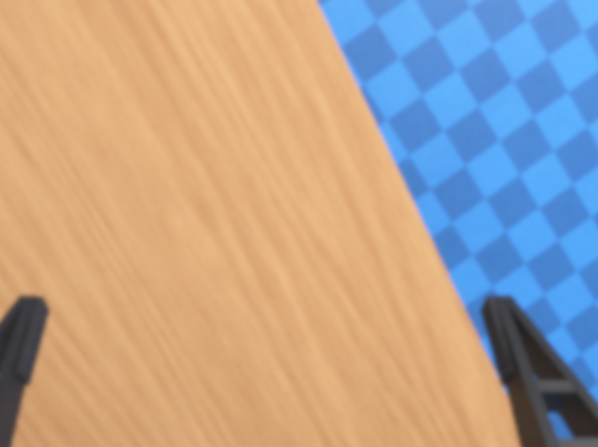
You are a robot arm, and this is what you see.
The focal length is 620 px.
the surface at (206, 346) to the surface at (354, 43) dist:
14.2 centimeters
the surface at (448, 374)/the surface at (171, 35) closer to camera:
The surface at (171, 35)
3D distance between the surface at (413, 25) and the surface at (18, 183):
17.3 centimeters
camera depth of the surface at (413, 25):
25.9 centimeters
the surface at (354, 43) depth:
25.6 centimeters
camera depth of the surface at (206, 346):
26.5 centimeters
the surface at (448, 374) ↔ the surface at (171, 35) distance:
19.1 centimeters
